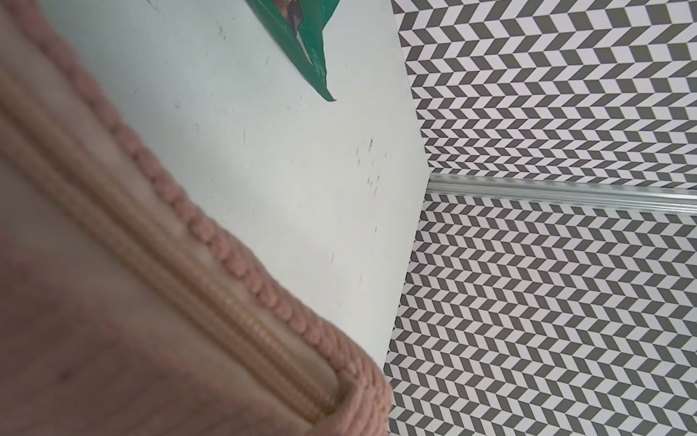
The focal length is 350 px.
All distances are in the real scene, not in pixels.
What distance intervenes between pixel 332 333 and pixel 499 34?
0.563 m

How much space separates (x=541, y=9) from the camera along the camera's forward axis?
489 millimetres

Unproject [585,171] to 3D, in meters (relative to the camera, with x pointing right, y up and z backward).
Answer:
(0.487, 0.086, -0.752)

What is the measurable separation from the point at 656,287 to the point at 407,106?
580mm

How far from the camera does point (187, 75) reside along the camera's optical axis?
0.752ft

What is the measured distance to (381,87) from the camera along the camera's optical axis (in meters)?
0.546

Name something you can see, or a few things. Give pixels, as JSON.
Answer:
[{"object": "bag", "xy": [9, 367]}]

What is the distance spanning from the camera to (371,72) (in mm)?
504

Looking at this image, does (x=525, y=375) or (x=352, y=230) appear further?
(x=525, y=375)

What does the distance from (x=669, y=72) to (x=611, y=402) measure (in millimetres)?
531

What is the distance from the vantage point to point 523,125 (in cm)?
67.8

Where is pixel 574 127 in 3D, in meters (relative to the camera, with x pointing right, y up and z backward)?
(0.398, 0.145, -0.651)

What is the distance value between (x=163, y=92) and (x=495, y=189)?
2.485ft

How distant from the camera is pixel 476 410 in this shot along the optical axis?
713mm

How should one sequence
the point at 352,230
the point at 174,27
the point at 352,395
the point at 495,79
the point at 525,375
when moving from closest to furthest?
1. the point at 352,395
2. the point at 174,27
3. the point at 352,230
4. the point at 495,79
5. the point at 525,375

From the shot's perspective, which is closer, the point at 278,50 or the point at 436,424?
the point at 278,50

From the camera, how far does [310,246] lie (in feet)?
1.353

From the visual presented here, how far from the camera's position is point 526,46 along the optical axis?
537 millimetres
